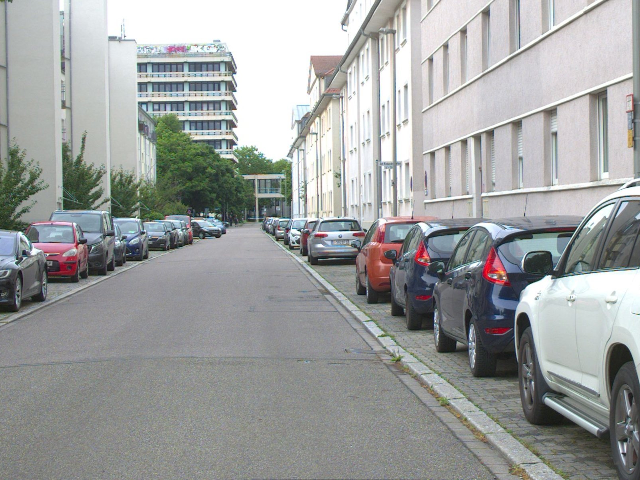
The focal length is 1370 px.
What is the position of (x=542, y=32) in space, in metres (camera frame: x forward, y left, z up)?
(28.43, -4.62, 4.28)

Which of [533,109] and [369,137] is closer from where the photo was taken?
[533,109]

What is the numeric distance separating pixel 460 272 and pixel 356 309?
8.16 meters

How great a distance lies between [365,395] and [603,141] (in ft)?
42.4

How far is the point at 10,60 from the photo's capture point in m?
65.4

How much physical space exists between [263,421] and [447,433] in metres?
1.54

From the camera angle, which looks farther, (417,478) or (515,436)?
(515,436)

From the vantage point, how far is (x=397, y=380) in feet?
42.7

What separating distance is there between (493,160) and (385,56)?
2961 cm

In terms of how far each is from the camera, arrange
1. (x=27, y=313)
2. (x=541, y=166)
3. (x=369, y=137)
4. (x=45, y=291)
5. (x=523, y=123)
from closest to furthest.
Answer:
(x=27, y=313)
(x=45, y=291)
(x=541, y=166)
(x=523, y=123)
(x=369, y=137)

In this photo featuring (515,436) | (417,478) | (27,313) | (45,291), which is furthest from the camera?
(45,291)

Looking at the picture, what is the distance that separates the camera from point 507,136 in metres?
32.5

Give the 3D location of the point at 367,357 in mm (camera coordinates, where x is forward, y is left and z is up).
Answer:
(15155, -522, -1292)

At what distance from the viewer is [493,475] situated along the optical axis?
8.22 metres

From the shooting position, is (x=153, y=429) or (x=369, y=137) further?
(x=369, y=137)

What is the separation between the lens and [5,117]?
65.2 meters

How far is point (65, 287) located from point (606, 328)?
2503 centimetres

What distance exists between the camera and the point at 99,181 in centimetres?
7516

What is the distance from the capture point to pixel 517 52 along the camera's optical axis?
3118 cm

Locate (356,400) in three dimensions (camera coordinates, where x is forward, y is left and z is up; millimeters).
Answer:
(11547, -306, -1342)

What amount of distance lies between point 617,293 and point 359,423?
309cm

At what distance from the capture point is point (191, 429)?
1001cm

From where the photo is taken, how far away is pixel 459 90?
4105cm
